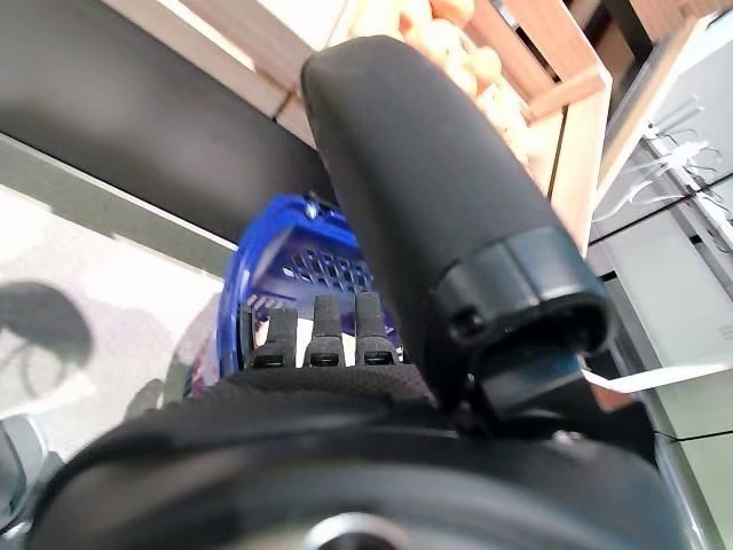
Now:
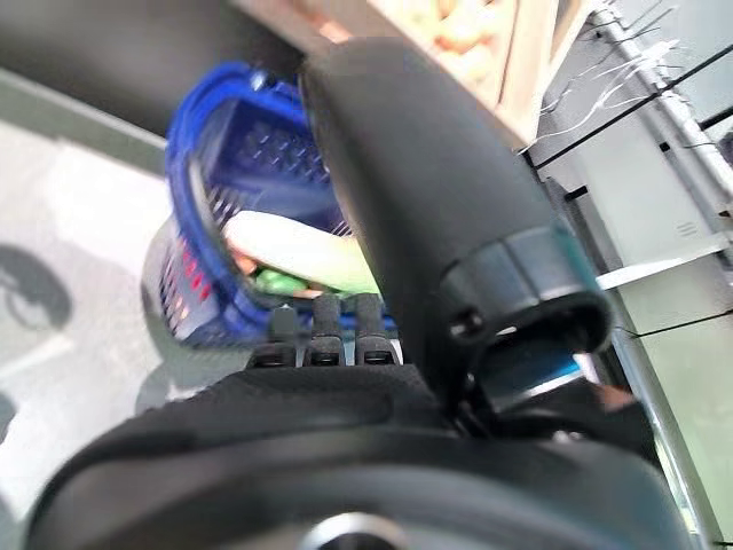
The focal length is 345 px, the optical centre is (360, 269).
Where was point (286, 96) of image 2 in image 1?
[337, 223]
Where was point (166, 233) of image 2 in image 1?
[200, 327]
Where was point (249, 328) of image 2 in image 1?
hidden
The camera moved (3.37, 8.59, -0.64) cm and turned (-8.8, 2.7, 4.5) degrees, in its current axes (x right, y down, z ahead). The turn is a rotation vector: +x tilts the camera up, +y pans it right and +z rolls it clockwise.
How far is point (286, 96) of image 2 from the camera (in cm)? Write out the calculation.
In image 1: (337, 223)
Lens distortion: small
Without the rotation = (337, 223) rotated by (8.8, -2.7, -4.5) degrees = (314, 170)
Shift in y = 170 - 96 = 74 px
Pixels from centre = 170 - 269 = -99 px
Depth = (focal length × move down - pixels from centre × move ahead) / shift = (345 × 8.59 - (-99) × (-0.64)) / 74 = (2963.55 - 63.36) / 74 = 2900.19 / 74 = 39.2 cm
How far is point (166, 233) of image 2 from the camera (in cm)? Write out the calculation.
In image 1: (200, 327)
Lens distortion: small
Without the rotation = (200, 327) rotated by (8.8, -2.7, -4.5) degrees = (186, 287)
Shift in y = 287 - 233 = 54 px
Pixels from centre = 287 - 269 = 18 px
Depth = (focal length × move down - pixels from centre × move ahead) / shift = (345 × 8.59 - 18 × (-0.64)) / 54 = (2963.55 - (-11.52)) / 54 = 2975.07 / 54 = 55.1 cm
